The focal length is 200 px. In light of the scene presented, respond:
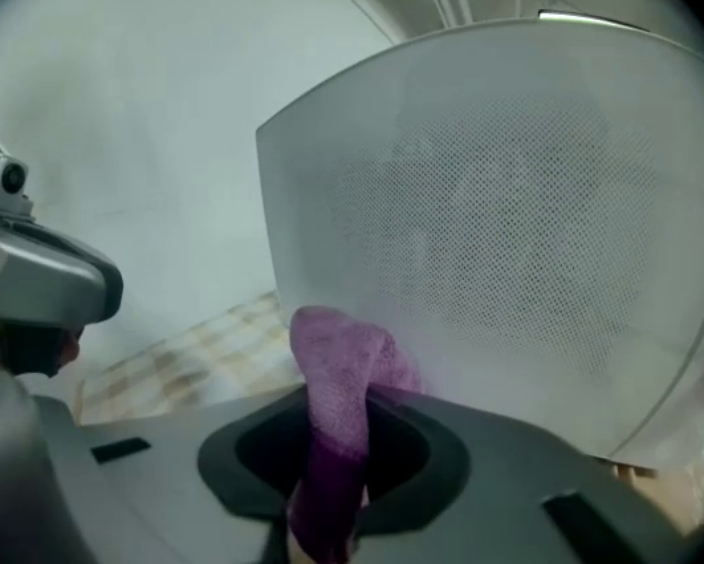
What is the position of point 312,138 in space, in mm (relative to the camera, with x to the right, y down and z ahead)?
(-30, -114, 138)

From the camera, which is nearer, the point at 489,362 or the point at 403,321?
the point at 489,362

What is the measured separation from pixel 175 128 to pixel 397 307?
20.42 inches

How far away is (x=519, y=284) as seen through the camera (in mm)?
86

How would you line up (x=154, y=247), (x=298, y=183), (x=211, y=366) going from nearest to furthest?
(x=298, y=183) → (x=211, y=366) → (x=154, y=247)

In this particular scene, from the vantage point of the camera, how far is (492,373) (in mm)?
105

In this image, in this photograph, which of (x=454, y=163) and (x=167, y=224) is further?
(x=167, y=224)

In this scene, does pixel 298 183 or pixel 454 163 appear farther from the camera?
pixel 298 183

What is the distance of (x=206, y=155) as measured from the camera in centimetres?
32.7

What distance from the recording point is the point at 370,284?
0.147m

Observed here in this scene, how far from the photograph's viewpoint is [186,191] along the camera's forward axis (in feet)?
1.021

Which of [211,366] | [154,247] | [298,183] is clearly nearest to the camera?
[298,183]

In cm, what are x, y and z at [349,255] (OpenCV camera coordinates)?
(-0.2, -2.0, 15.1)

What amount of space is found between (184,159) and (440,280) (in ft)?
1.624

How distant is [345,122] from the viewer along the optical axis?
11.7 centimetres

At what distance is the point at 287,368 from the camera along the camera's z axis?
198mm

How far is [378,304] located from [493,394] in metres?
0.101

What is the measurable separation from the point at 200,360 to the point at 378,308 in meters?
0.228

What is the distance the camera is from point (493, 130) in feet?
0.234

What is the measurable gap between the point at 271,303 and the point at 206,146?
0.373m

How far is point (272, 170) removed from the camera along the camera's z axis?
0.585 feet

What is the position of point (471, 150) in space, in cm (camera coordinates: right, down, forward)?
(5.9, -6.4, 8.1)

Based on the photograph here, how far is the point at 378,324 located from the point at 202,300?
0.407 metres
